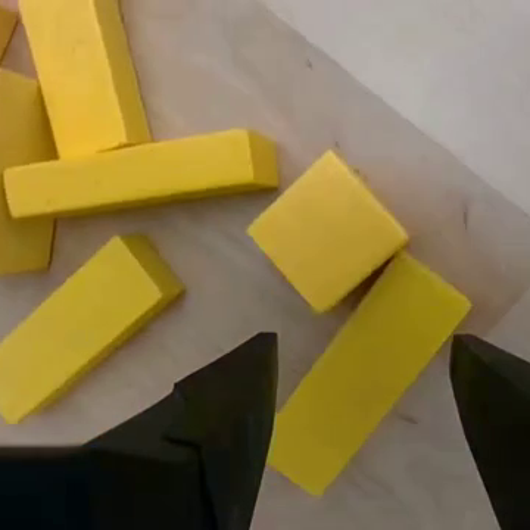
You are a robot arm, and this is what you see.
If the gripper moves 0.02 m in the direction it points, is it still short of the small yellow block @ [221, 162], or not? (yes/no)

yes

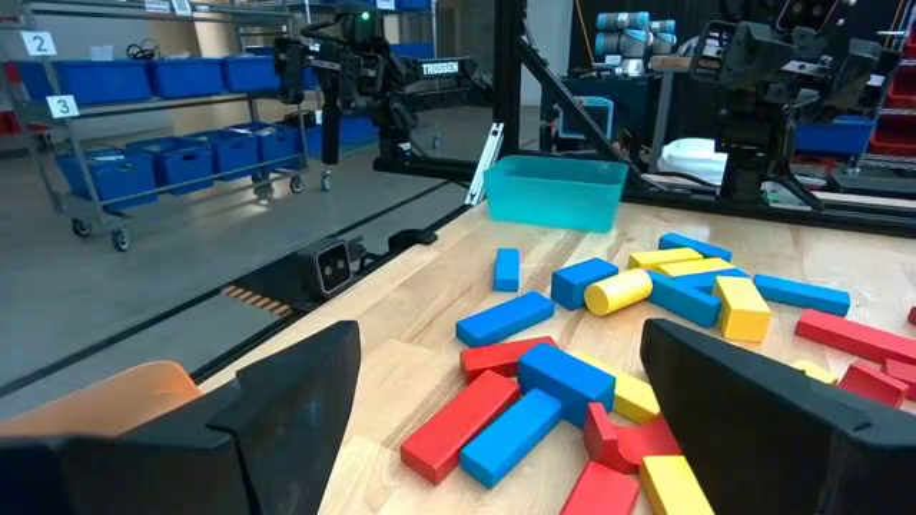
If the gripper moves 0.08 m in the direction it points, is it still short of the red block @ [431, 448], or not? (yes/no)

yes

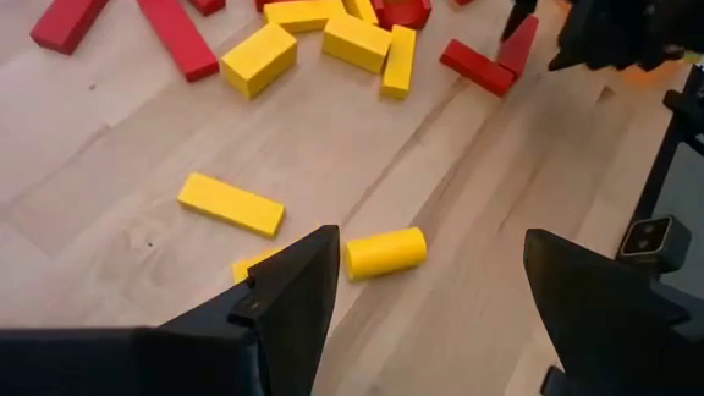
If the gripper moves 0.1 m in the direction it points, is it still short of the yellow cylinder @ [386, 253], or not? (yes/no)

yes

